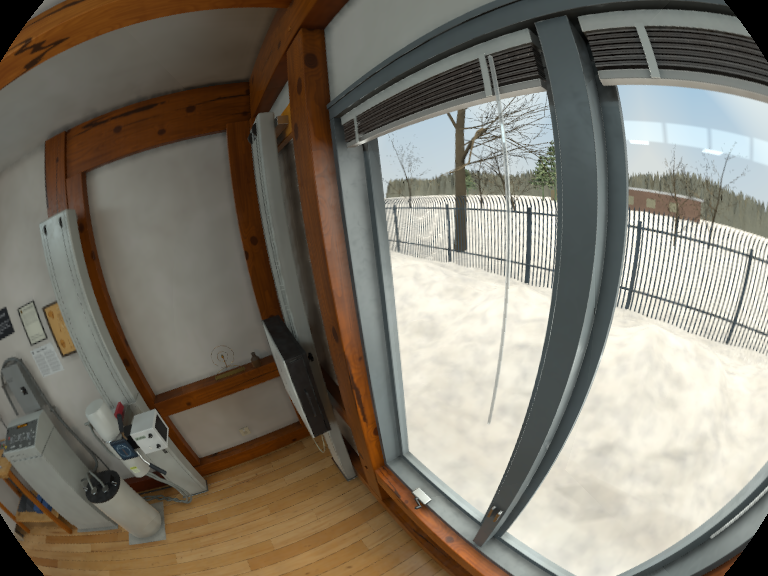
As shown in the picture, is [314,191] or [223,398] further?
[223,398]

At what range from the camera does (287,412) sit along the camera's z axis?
2045mm

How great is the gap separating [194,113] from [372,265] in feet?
5.000

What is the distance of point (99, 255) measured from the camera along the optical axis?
993mm

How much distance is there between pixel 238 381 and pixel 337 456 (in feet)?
2.846

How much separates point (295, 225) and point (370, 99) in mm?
870

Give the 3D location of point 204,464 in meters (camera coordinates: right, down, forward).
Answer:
(-1.512, 1.487, 1.556)

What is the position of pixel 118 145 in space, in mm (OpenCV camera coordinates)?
(-1592, -854, 869)

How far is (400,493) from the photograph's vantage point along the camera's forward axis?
1.060m

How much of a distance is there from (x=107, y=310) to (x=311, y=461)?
189.2cm

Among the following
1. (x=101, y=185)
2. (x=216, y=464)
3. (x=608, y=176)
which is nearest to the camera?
(x=608, y=176)

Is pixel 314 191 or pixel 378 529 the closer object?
pixel 314 191

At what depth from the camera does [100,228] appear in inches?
37.94

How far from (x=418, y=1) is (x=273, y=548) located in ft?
8.362

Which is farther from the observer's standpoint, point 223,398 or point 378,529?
point 223,398

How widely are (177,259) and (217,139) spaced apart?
806mm

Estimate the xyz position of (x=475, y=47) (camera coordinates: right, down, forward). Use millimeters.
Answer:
(148, -389, 292)

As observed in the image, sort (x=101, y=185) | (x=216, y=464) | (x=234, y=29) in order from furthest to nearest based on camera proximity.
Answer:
(x=216, y=464) > (x=101, y=185) > (x=234, y=29)

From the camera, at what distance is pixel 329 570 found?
957 mm

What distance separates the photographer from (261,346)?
180.8cm

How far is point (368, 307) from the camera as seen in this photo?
0.912m

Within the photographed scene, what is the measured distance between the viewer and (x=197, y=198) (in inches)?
52.50

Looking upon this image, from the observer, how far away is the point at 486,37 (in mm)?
264
